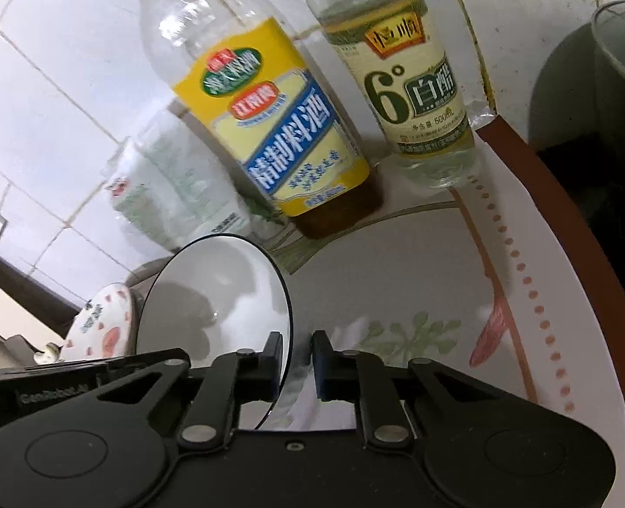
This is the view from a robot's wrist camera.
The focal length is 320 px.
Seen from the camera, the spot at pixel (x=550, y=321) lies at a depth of 13.3 cm.
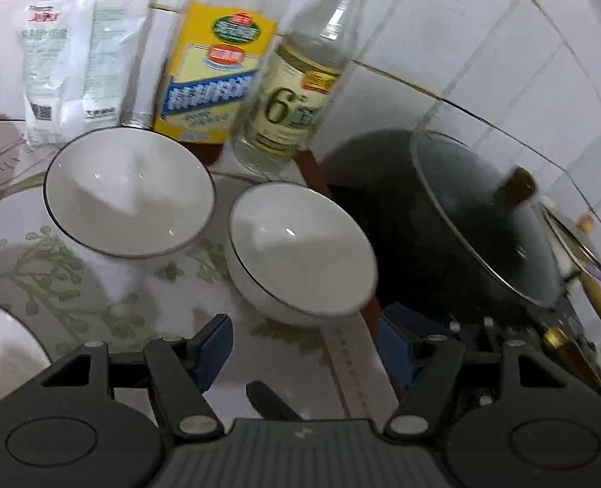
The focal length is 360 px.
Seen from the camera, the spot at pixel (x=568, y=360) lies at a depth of 24.3 cm.
